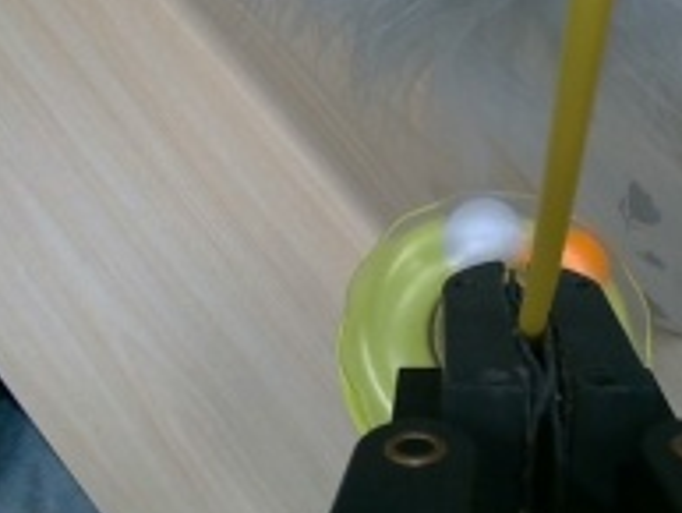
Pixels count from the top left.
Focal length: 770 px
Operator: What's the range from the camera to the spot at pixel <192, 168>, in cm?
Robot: approximately 42.9 cm
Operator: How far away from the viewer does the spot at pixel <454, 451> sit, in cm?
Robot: approximately 7.1 cm
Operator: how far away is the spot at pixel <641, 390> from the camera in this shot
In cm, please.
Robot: approximately 7.5 cm
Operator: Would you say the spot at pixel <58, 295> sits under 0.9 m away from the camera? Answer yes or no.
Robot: yes
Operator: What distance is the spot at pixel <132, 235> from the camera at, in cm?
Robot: approximately 42.9 cm
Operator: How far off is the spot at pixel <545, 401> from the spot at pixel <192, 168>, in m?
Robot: approximately 0.364 m
